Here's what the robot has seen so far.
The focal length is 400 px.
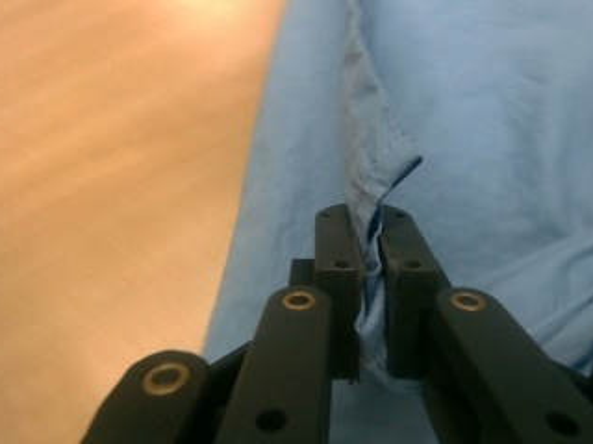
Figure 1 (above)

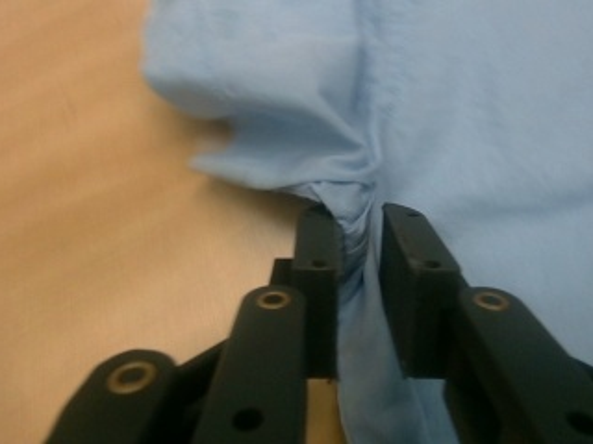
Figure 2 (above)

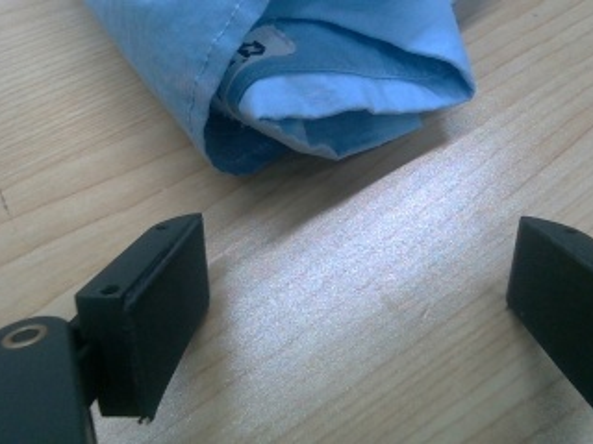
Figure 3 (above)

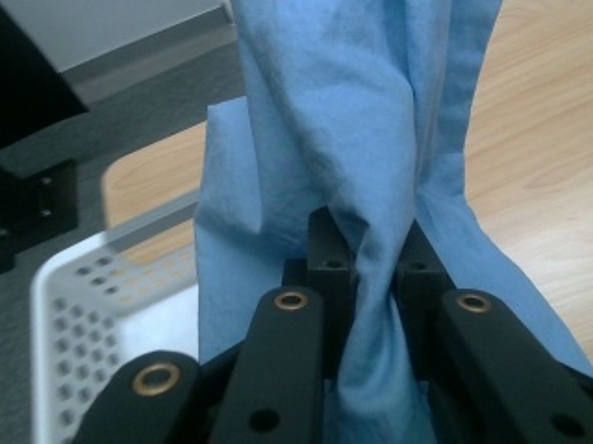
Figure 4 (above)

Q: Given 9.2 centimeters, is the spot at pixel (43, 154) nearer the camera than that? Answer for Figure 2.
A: no
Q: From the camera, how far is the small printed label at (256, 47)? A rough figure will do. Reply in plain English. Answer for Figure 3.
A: 10 centimeters, roughly.
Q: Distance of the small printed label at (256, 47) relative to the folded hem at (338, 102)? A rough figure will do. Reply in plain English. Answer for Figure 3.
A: About 2 centimeters.
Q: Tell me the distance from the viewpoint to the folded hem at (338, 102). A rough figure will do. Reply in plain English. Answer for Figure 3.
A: Around 10 centimeters.
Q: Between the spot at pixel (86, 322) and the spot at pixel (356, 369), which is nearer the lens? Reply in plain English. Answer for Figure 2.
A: The spot at pixel (356, 369) is closer to the camera.
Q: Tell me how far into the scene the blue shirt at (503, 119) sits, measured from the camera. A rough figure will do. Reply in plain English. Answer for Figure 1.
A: I'd say 11 centimeters.
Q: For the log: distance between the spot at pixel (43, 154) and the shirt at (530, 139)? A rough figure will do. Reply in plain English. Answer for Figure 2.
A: Close to 15 centimeters.
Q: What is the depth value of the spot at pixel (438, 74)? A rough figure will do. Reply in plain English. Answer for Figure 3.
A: About 11 centimeters.
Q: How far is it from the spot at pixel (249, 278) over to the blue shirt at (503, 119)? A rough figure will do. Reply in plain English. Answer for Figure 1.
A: 9 centimeters or so.
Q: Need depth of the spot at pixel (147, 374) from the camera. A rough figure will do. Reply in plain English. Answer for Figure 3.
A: Its depth is about 7 centimeters.
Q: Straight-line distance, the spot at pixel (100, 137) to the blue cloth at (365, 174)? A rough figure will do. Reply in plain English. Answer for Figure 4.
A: Around 155 centimeters, point to point.
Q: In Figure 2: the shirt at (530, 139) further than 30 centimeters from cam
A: no
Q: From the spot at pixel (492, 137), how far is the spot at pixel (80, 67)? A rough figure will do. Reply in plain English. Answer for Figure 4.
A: Around 161 centimeters, point to point.
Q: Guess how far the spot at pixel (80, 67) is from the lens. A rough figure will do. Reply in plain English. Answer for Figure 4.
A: The camera is 152 centimeters from the spot at pixel (80, 67).
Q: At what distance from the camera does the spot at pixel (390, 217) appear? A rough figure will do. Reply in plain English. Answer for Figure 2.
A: Looks like 9 centimeters.
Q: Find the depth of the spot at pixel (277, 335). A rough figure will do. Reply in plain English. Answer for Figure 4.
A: 7 centimeters from the camera.
